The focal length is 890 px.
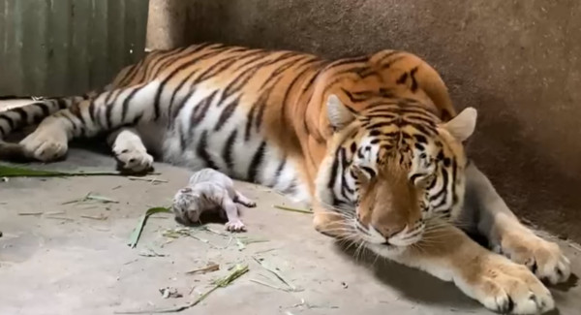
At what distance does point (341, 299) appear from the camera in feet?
7.98

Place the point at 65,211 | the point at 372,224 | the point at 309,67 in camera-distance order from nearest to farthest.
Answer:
the point at 372,224 → the point at 65,211 → the point at 309,67

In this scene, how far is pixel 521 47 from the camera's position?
121 inches

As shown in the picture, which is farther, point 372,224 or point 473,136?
point 473,136

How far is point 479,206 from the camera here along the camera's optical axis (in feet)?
9.56

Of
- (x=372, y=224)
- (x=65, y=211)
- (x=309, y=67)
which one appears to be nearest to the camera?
(x=372, y=224)

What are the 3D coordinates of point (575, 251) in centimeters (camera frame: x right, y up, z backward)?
(93, -31, -292)

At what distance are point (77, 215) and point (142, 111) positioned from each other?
97 centimetres

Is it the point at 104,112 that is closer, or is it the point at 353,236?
the point at 353,236

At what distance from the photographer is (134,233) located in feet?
9.21

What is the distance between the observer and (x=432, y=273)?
2576 millimetres

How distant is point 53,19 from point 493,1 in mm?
2386

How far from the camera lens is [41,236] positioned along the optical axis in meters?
2.74

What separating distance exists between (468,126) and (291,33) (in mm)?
1386

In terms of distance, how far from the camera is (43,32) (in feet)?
14.9

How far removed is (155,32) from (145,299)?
2.69 meters

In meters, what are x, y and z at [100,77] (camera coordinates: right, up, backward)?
(-1.00, 0.42, -4.71)

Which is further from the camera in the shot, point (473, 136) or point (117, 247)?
point (473, 136)

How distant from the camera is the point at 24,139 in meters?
3.65

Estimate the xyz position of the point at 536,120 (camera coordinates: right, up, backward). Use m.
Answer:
(0.84, 0.13, -3.05)

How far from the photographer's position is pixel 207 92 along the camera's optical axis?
376cm

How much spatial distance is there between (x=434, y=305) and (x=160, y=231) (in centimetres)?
93

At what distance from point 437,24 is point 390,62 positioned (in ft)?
0.85
